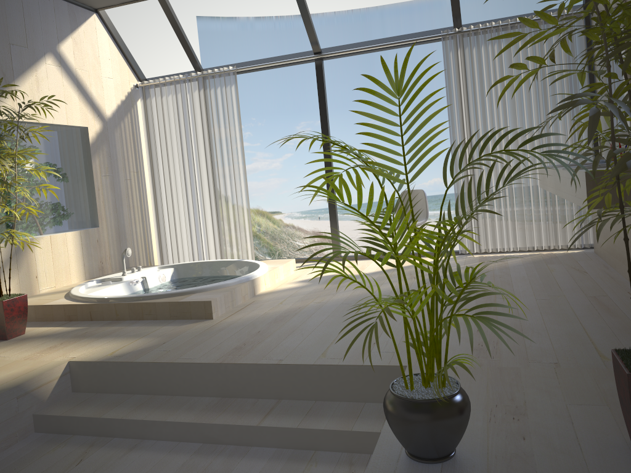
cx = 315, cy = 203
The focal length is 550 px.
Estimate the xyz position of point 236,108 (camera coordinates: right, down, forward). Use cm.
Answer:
(-83, -100, 571)

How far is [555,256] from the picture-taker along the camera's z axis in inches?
184

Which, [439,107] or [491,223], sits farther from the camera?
[439,107]

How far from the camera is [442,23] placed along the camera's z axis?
15.0m

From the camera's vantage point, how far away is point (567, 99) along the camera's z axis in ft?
4.15

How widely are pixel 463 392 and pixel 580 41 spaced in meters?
4.09

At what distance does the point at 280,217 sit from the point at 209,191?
32.0 ft

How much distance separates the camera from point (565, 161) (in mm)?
4804

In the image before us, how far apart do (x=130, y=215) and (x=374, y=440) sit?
4.27m

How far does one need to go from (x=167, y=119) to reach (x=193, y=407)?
399 centimetres

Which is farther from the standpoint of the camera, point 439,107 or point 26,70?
point 439,107

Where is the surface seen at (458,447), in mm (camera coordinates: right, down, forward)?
(435, 744, 1665)

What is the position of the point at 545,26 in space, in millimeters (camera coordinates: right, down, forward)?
(2018, -1553, 4782)

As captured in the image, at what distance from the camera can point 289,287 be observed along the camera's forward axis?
4.41 metres

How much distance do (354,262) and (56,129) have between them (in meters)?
3.02

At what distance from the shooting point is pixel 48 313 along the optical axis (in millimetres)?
3994

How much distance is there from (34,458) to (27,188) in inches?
107

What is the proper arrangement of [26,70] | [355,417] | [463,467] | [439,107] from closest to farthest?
[463,467]
[355,417]
[26,70]
[439,107]

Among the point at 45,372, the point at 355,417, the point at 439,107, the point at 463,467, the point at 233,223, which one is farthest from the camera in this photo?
the point at 439,107

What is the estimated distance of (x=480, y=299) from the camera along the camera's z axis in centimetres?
346

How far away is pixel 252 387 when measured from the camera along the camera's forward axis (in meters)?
2.63

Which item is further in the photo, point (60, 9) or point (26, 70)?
point (60, 9)

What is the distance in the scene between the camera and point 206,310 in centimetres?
360
